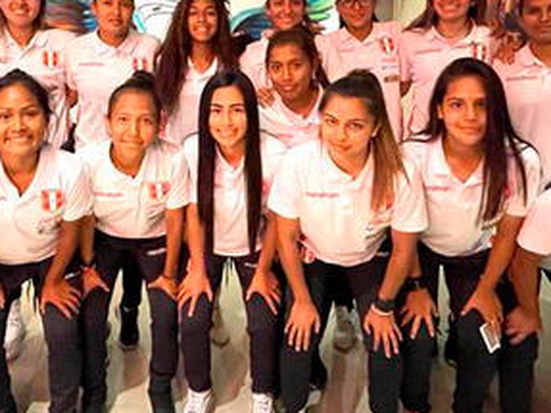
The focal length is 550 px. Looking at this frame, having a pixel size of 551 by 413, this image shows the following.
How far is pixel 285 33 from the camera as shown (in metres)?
2.16

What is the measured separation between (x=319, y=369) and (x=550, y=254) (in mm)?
1027

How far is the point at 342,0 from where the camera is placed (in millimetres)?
2714

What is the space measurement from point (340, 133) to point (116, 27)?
126 centimetres

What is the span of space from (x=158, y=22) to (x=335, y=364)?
16.7 feet

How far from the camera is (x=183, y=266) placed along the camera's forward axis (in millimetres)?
2184

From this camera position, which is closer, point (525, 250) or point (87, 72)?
point (525, 250)

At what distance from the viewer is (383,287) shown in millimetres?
1930

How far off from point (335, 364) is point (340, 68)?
143cm

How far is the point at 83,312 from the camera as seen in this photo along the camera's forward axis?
6.41 ft

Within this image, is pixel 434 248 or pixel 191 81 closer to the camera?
pixel 434 248

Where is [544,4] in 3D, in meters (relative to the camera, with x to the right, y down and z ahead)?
(1.05, -0.80, 2.27)

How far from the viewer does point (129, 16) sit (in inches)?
96.3

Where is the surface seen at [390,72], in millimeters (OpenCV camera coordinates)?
(562, -675, 2802)

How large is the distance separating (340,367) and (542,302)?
153 cm

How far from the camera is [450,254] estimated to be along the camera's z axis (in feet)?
6.70

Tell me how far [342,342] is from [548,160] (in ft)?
4.05

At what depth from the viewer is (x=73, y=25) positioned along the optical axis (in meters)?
6.26

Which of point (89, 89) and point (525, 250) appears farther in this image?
point (89, 89)

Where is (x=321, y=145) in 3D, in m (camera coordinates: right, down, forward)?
(0.15, -0.21, 1.89)

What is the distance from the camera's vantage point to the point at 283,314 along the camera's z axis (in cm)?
210
